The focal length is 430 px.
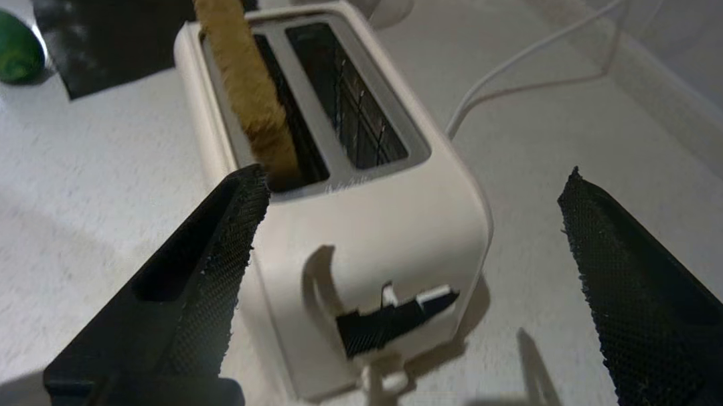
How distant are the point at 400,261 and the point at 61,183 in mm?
357

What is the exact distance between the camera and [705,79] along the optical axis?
1.451 feet

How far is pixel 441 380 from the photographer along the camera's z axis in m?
0.31

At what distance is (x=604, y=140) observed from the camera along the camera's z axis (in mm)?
466

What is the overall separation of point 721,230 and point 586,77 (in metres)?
0.23

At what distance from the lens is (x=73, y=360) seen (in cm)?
6.4

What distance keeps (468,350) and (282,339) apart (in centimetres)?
18.3

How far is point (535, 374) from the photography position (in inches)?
12.38

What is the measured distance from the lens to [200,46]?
0.26 metres

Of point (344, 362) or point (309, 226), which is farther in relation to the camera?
point (344, 362)

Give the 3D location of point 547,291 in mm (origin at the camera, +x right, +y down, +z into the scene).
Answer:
(155, 74, 356)

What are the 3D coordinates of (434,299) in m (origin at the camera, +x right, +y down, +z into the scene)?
(0.032, 0.042, 0.187)

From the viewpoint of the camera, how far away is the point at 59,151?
0.42 metres

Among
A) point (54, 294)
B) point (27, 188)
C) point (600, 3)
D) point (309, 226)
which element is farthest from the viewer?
point (600, 3)

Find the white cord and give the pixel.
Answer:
[540, 45]

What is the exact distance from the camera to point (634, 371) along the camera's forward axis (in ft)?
0.27

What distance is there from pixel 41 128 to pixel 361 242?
0.41 metres
